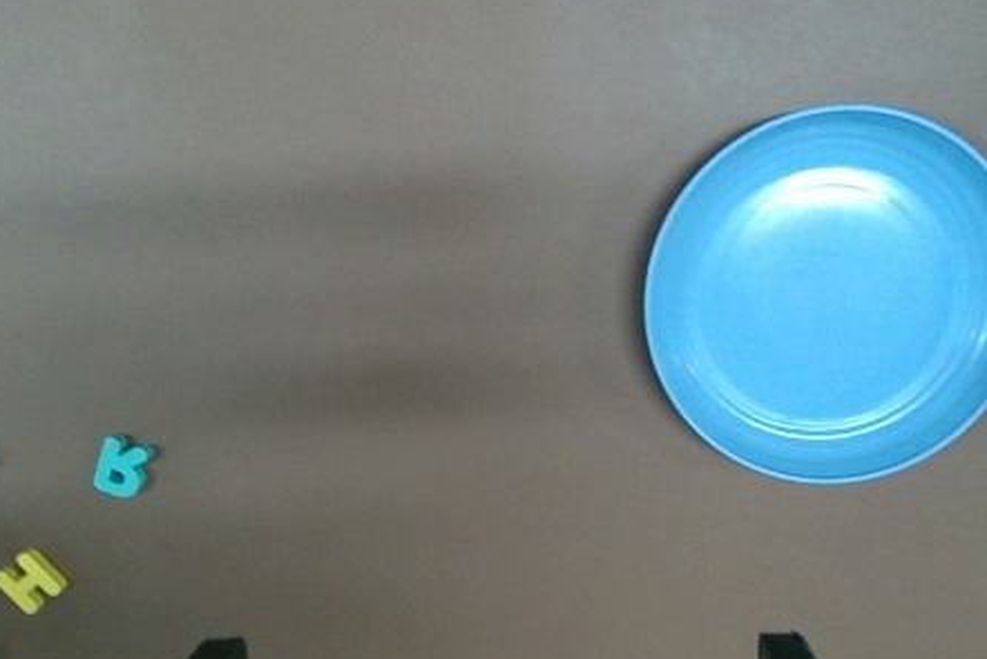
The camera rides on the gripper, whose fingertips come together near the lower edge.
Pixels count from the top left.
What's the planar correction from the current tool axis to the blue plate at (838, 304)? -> 16.0cm right / 4.0cm up.
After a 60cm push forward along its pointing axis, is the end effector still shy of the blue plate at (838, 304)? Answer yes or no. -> No.
